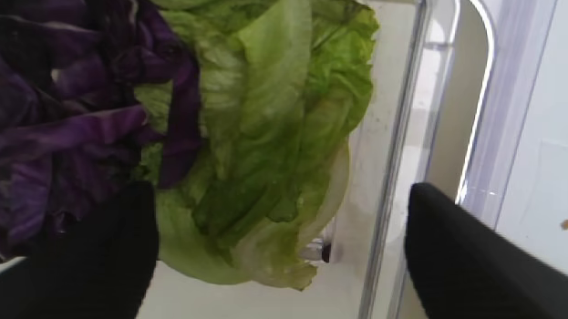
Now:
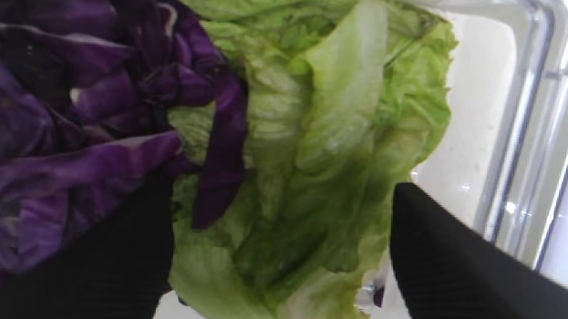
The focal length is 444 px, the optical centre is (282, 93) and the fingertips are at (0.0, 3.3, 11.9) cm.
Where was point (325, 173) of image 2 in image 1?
[264, 136]
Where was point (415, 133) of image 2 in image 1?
[338, 101]
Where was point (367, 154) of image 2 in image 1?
[299, 119]
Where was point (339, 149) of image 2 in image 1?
[275, 115]
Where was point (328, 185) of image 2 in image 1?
[269, 147]
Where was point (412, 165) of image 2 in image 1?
[341, 130]
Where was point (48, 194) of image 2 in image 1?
[34, 158]
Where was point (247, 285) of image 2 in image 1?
[203, 234]
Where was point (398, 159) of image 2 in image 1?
[325, 123]
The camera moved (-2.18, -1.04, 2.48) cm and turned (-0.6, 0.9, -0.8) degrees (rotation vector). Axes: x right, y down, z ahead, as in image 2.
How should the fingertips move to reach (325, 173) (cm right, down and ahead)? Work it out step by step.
Same point in image 1: (264, 136)
Lens distortion: small
Corrected for the turn = (264, 136) rotated by (0.6, -0.9, 0.8) degrees = (256, 131)
Disparity in x = 256 - 325 = -69 px
Pixels from centre = 256 - 282 = -26 px
Depth = (focal length * move right - pixels from centre * move ahead) / disparity = (444 * (-2.18) - (-26) * 2.48) / (-69) = (-967.92 - (-64.48)) / (-69) = -903.44 / (-69) = 13.1 cm
Right of the camera = (x - centre x) * depth / focal length = (325 - 282) * 13.1 / 444 = 1.3 cm
Down from the camera = (y - centre y) * depth / focal length = (173 - 93) * 13.1 / 444 = 2.4 cm
Offset = (right, down, depth) - fingertips = (1.3, 2.4, 13.1) - (0.0, 3.3, 11.9) = (1.3, -0.9, 1.2) cm
Between the fingers? maybe
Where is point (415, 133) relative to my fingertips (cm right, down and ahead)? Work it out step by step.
Same point in image 1: (338, 101)
Lens distortion: small
Corrected for the turn = (338, 101) rotated by (0.6, -0.9, 0.8) degrees = (331, 97)
Disparity in x = 331 - 415 = -84 px
Pixels from centre = 331 - 282 = 49 px
Depth = (focal length * move right - pixels from centre * move ahead) / disparity = (444 * (-2.18) - 49 * 2.48) / (-84) = (-967.92 - 121.52) / (-84) = -1089.44 / (-84) = 13.0 cm
Right of the camera = (x - centre x) * depth / focal length = (415 - 282) * 13.0 / 444 = 3.9 cm
Down from the camera = (y - centre y) * depth / focal length = (133 - 93) * 13.0 / 444 = 1.2 cm
Offset = (right, down, depth) - fingertips = (3.9, 1.2, 13.0) - (0.0, 3.3, 11.9) = (3.9, -2.1, 1.1) cm
Between the fingers? no
